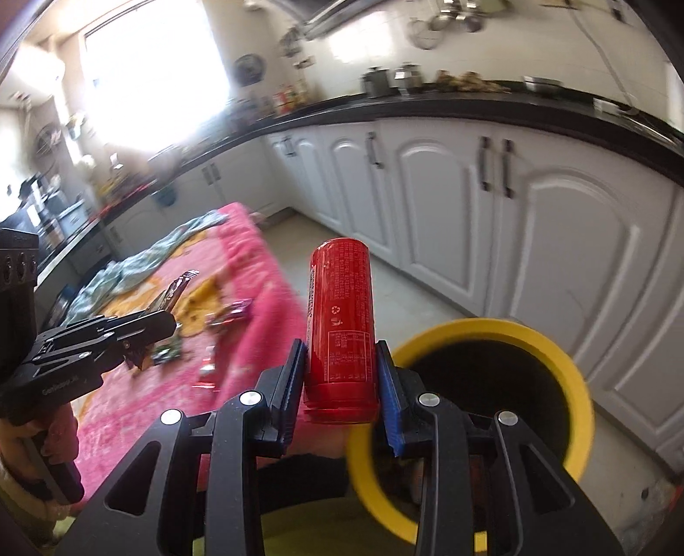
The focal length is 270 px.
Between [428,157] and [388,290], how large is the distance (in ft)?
2.104

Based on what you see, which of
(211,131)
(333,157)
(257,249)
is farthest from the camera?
(211,131)

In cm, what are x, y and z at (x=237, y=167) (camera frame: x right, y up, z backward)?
(-72.1, 76.1, -163.4)

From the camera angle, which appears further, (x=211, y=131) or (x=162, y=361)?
(x=211, y=131)

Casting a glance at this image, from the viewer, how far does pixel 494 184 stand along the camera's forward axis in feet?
1.620

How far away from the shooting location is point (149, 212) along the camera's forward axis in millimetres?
1406

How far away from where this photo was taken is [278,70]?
1.819 m

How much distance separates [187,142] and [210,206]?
0.745 meters

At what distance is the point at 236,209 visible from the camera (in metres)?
0.754

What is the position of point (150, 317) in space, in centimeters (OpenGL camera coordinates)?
(-12.1, -2.5, -13.7)

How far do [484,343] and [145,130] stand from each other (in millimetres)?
2506

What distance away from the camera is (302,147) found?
1212mm

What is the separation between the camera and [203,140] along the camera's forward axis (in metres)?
1.776

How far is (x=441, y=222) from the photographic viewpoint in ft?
2.376

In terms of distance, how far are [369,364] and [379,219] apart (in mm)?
958

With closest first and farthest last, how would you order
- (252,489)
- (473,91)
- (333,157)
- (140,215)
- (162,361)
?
(252,489)
(162,361)
(473,91)
(333,157)
(140,215)

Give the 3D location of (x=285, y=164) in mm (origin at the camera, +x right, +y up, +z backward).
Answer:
(-351, 710, -1548)

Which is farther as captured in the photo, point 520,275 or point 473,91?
point 473,91

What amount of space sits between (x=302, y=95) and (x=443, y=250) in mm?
1762

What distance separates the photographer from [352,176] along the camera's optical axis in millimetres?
1003

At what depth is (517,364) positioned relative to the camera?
0.282 metres

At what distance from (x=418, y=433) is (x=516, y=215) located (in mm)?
581

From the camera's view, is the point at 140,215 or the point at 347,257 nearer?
the point at 347,257
